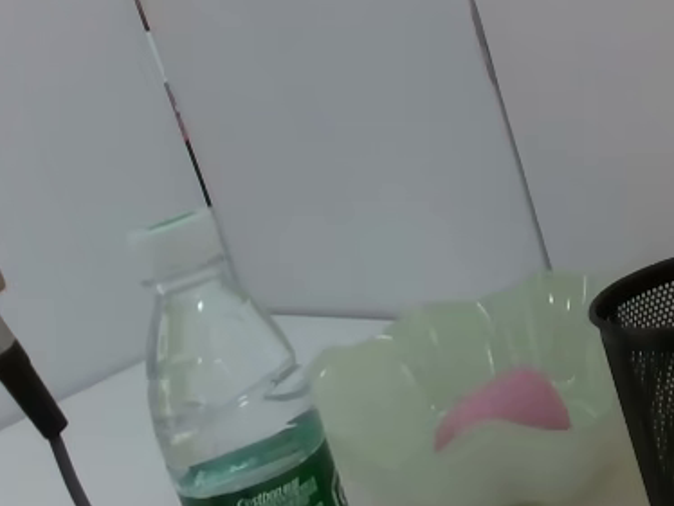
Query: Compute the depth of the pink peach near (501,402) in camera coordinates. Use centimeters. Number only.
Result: 48.8
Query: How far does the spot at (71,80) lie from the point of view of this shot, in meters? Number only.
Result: 0.942
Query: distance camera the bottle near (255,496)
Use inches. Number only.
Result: 15.3
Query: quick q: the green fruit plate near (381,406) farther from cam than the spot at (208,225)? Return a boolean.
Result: true
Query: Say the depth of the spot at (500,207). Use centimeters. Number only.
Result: 71.0
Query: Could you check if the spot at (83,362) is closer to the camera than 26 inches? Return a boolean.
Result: false
